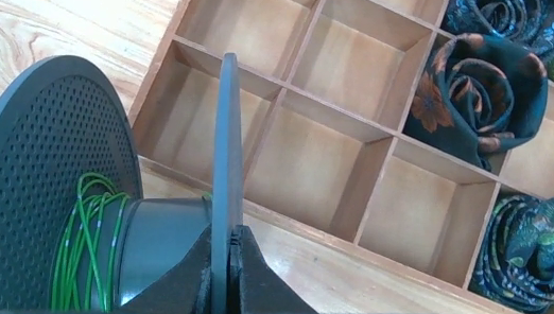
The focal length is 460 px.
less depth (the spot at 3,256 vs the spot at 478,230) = The spot at 3,256.
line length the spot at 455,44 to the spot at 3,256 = 29.1 centimetres.
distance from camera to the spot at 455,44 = 31.2 centimetres.
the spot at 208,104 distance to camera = 34.6 centimetres.
